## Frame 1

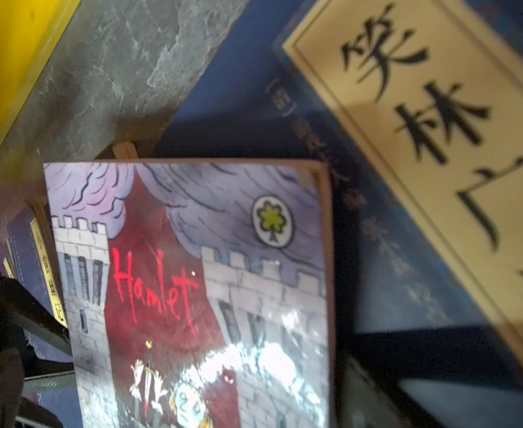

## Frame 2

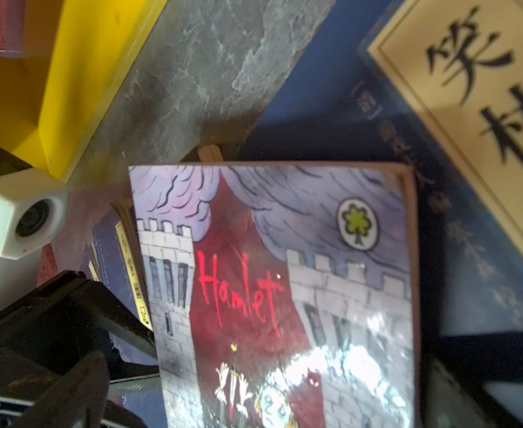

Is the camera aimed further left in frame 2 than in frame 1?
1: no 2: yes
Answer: 2
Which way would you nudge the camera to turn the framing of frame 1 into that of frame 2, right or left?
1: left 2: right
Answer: 1
